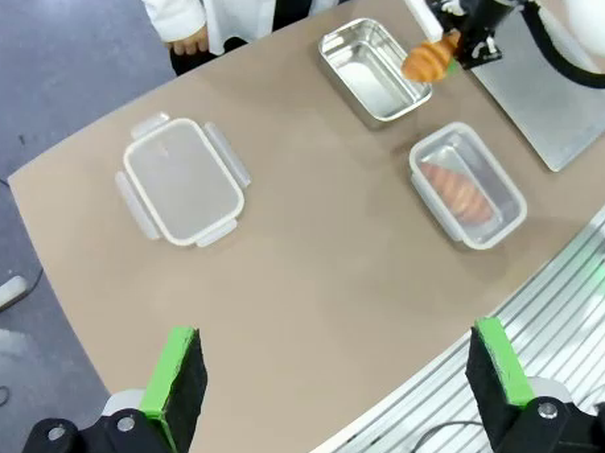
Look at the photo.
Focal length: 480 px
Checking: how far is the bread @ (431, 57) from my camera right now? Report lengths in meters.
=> Roughly 0.621 m
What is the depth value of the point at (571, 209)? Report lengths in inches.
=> Roughly 30.3 in
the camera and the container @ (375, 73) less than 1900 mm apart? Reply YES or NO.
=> YES
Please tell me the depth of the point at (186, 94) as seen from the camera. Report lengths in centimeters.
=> Roughly 74.5 cm
